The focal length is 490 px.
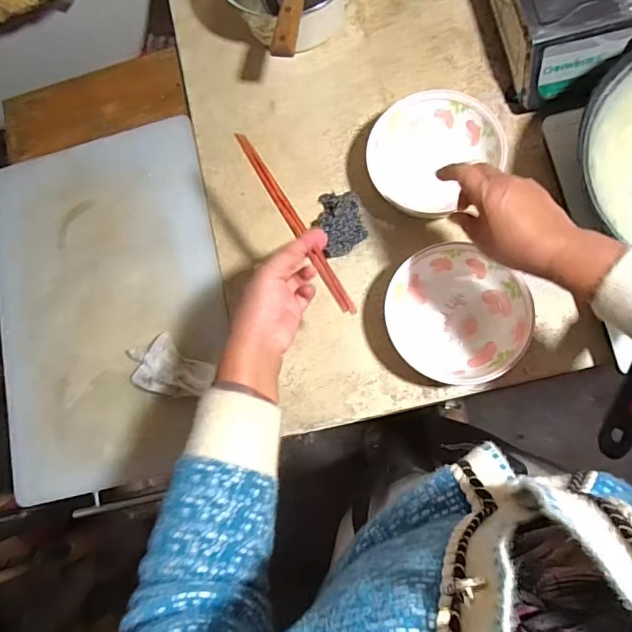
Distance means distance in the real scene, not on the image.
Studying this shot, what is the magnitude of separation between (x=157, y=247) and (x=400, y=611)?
595mm

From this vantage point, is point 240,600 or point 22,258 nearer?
point 240,600

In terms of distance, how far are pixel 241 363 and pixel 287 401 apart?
0.745 ft

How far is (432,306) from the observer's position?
25.74 inches

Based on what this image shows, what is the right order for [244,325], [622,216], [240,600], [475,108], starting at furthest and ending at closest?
1. [475,108]
2. [622,216]
3. [244,325]
4. [240,600]

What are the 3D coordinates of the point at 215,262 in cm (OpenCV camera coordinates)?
(-14.9, -7.9, 71.4)

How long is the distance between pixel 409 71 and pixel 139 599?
2.427 feet

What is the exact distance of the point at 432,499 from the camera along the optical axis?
14.42 inches

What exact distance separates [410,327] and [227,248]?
11.42 inches

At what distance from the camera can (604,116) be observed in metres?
0.560

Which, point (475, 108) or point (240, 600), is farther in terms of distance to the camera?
point (475, 108)

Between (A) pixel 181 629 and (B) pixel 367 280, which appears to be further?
(B) pixel 367 280

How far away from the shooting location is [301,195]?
2.327ft

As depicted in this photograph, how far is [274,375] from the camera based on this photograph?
46.9 centimetres

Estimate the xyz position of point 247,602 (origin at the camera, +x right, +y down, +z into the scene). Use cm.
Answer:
(-5.2, 21.8, 36.5)

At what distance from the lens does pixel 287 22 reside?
0.619 metres

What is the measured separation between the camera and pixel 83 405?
2.255 ft

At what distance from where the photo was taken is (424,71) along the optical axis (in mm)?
731

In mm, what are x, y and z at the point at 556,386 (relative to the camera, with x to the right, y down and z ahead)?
(584, 172, 1189)

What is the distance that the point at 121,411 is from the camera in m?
0.677

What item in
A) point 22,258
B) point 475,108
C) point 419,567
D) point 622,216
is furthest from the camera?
point 22,258

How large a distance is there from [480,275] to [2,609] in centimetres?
130.8

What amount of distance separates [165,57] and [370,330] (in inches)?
21.59
